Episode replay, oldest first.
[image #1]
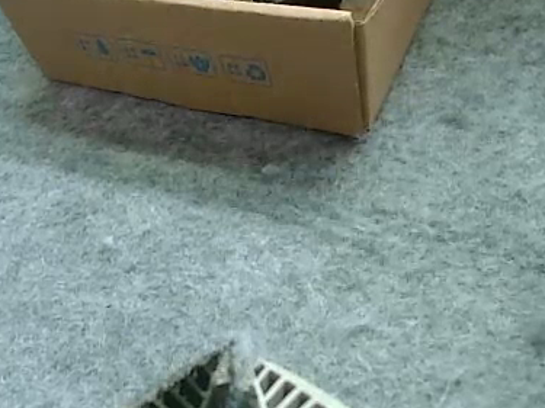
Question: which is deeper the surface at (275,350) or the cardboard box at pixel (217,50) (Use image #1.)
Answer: cardboard box at pixel (217,50)

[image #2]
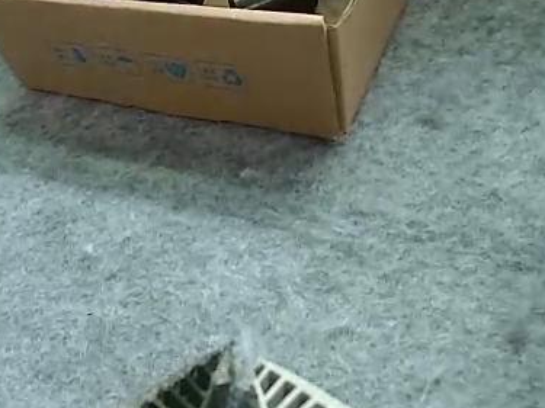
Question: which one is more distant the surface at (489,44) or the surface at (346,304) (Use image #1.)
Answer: surface at (489,44)

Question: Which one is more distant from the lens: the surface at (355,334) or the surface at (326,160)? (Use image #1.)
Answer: surface at (326,160)

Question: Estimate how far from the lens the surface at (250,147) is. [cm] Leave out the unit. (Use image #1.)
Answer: 24.8

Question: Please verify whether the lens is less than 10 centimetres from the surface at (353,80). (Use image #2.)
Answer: No

